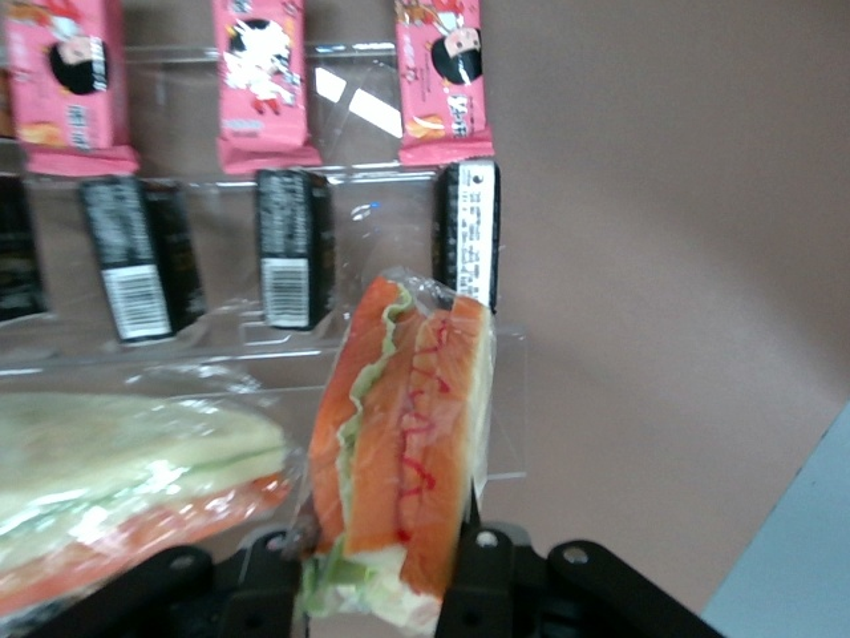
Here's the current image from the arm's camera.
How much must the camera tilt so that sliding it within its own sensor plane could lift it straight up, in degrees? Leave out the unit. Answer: 77
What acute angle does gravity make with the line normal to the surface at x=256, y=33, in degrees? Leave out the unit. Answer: 2
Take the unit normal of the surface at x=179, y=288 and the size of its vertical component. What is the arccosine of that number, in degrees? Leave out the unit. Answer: 84
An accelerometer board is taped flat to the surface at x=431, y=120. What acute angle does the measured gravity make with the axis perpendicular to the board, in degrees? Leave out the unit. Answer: 5
